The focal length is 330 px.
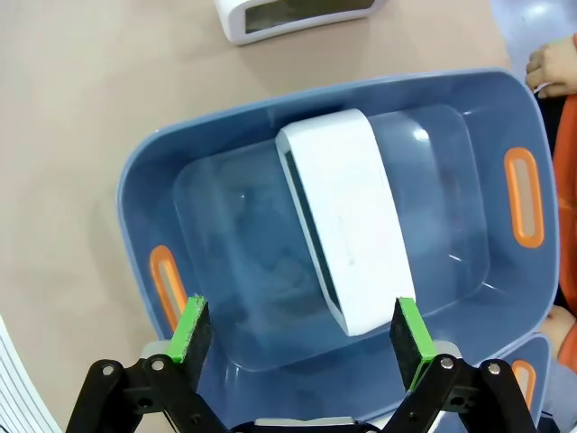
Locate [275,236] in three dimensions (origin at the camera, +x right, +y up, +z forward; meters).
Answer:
(-0.011, -0.011, 0.252)

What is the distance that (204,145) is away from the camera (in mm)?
203

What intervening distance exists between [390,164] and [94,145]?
0.248 meters

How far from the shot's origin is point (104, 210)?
24.2 centimetres

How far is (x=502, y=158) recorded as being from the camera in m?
0.228

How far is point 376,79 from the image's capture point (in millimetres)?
159

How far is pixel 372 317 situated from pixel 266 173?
0.130m

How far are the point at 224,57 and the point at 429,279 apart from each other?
259mm

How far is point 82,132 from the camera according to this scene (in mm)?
232

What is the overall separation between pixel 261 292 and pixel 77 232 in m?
0.167

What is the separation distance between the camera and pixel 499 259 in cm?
26.1

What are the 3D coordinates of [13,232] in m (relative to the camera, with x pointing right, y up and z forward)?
(-0.263, -0.009, 0.232)

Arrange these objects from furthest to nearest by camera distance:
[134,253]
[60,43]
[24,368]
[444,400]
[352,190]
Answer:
1. [24,368]
2. [60,43]
3. [352,190]
4. [134,253]
5. [444,400]

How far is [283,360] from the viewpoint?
26.2cm

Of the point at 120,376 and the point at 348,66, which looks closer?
the point at 120,376

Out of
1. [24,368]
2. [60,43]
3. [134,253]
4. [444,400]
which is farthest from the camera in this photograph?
[24,368]

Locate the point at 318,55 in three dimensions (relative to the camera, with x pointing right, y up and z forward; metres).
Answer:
(0.025, 0.139, 0.248)

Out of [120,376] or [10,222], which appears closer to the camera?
[120,376]

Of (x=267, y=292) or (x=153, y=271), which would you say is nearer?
(x=153, y=271)

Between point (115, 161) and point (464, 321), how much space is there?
1.064 feet

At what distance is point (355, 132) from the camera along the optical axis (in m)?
0.176

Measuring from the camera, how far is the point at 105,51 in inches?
8.88

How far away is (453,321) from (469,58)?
0.253 meters
